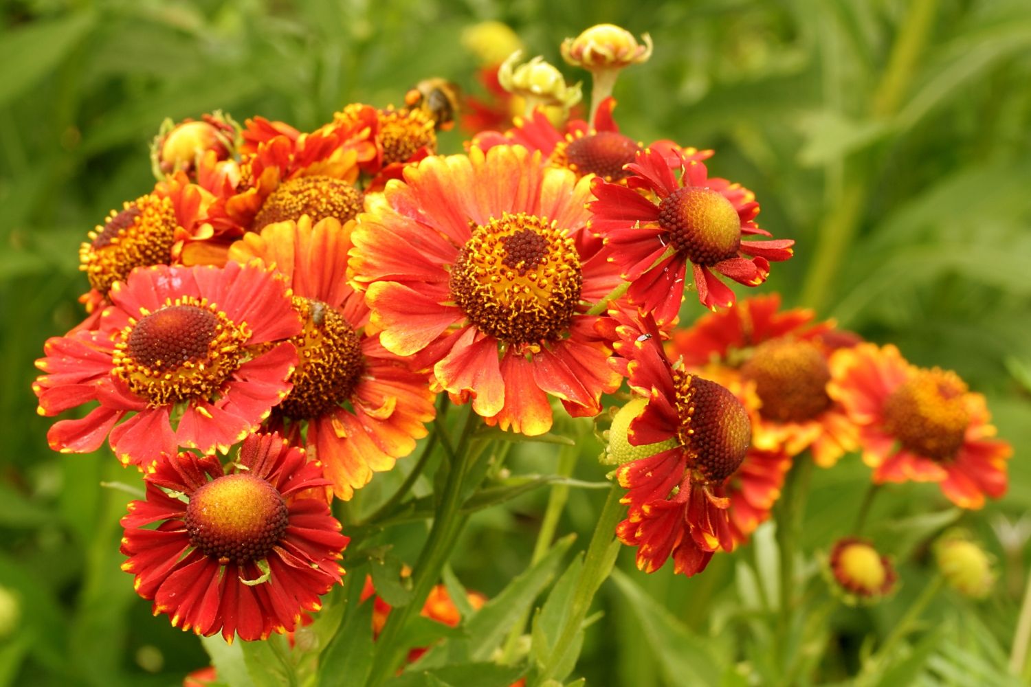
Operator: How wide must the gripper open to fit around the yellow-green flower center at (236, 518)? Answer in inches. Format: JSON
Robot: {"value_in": 0.6}
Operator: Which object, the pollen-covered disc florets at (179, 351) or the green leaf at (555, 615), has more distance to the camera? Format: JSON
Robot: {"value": "green leaf"}
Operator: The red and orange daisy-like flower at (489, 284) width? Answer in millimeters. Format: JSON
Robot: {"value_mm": 48}
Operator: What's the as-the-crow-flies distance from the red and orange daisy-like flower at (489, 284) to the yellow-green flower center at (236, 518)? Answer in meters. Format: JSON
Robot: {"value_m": 0.058}
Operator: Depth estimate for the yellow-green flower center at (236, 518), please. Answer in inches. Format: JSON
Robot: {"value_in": 9.7}
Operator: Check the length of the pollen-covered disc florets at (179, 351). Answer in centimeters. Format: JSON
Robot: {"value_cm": 2.2}
